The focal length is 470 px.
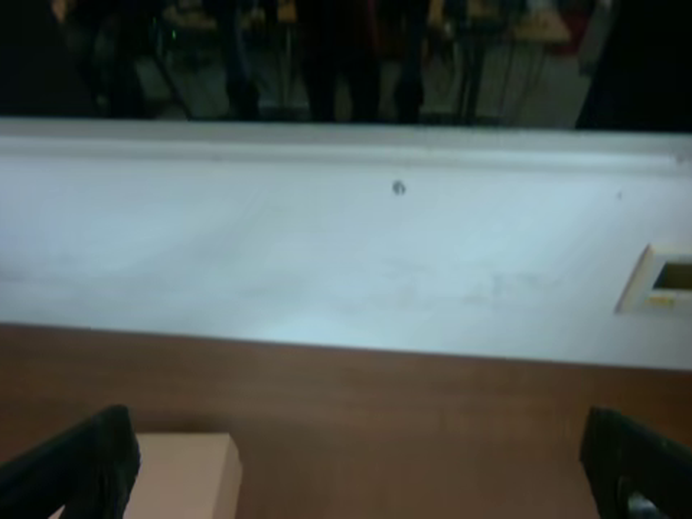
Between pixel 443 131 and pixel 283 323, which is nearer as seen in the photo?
pixel 443 131

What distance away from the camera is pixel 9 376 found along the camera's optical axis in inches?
31.78

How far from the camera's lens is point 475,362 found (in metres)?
0.797

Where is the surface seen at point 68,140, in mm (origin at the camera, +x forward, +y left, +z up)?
(626, 365, 157)

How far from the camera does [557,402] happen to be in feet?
2.396

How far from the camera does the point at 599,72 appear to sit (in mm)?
538

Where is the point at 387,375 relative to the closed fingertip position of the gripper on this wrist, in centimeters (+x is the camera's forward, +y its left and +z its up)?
(68.7, -6.6, -16.0)

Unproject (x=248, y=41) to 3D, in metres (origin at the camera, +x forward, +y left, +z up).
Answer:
(0.569, 0.117, 0.265)

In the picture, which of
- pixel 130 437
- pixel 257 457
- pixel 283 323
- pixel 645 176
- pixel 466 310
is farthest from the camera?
pixel 283 323

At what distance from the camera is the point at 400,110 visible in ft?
1.971

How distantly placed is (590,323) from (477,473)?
290mm

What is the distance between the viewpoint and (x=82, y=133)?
631 millimetres

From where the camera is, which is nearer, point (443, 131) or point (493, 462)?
point (443, 131)

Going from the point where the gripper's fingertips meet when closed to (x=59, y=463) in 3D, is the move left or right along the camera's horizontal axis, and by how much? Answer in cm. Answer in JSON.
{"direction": "left", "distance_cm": 4.7}

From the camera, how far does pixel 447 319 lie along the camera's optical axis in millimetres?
753

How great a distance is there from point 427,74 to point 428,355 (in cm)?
46.5

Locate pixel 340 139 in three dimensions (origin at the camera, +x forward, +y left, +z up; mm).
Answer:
(592, 6, 152)

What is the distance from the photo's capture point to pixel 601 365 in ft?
2.563

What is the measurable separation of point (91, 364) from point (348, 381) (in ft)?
1.465

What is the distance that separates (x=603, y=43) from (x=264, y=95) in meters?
0.412

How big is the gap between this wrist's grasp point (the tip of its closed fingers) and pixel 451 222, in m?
0.559

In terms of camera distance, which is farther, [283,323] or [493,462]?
[283,323]

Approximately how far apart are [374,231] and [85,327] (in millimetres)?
595

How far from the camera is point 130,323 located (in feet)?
2.848

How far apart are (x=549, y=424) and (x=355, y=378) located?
311mm

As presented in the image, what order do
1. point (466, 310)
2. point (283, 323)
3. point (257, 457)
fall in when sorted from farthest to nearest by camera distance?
point (283, 323)
point (466, 310)
point (257, 457)

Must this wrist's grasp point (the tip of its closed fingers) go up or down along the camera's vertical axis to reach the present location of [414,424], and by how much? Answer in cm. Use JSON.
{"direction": "down", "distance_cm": 21.8}
